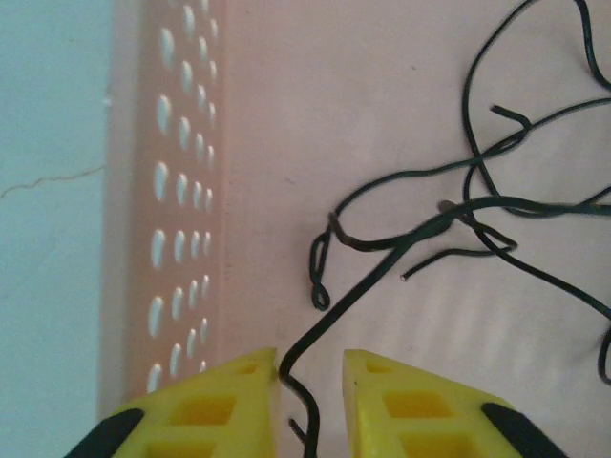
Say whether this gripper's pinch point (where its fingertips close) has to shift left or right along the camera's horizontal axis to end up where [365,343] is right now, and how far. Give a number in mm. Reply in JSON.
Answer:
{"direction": "right", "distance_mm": 22}

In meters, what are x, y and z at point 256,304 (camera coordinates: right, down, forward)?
(-0.019, 0.030, 0.146)

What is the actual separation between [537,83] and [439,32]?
48mm

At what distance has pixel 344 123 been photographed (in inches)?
5.94

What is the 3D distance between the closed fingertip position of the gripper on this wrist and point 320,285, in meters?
0.055

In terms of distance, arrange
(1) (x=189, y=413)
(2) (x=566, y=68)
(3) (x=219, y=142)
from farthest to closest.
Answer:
(2) (x=566, y=68) > (3) (x=219, y=142) > (1) (x=189, y=413)

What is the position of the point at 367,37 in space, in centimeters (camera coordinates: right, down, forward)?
(2.5, -7.8, 15.2)

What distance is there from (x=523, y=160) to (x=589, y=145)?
3.1cm

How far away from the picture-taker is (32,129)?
143mm

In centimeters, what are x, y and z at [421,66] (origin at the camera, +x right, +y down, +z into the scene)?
(4.8, -6.7, 15.4)

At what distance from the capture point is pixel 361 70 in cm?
15.2

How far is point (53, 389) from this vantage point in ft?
0.468

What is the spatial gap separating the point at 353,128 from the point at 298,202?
38mm

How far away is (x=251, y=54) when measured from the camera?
0.147 m

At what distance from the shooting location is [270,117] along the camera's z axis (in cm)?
14.8

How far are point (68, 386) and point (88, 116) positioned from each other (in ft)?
0.344

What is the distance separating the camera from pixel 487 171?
15.6 centimetres

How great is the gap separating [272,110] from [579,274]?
5.81 inches

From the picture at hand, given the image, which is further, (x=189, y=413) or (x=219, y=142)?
(x=219, y=142)

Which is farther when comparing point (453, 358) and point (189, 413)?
point (453, 358)

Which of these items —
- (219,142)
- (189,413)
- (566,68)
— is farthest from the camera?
(566,68)

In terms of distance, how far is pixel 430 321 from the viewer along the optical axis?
153mm

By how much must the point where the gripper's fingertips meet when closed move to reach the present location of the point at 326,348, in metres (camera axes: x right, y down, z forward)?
(0.006, 0.013, 0.055)

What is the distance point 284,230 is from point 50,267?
3.59 inches

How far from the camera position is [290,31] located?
14.9cm

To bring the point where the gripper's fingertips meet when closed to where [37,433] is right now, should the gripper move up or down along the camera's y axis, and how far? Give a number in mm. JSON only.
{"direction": "down", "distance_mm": 43}
